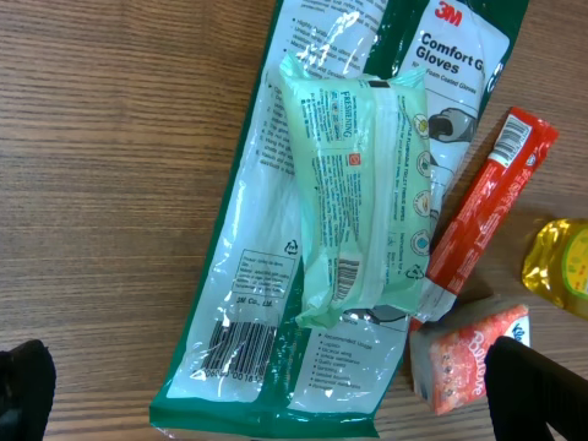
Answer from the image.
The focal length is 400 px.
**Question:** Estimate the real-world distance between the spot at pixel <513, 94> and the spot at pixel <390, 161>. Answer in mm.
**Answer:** Approx. 127 mm

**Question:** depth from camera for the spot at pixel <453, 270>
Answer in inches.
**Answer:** Approx. 9.7 in

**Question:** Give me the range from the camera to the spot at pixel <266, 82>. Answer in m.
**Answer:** Approx. 0.188 m

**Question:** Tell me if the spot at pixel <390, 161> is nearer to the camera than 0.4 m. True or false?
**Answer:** True

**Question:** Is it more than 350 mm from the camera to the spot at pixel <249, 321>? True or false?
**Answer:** False

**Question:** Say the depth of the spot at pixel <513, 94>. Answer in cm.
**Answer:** Approx. 25.5 cm

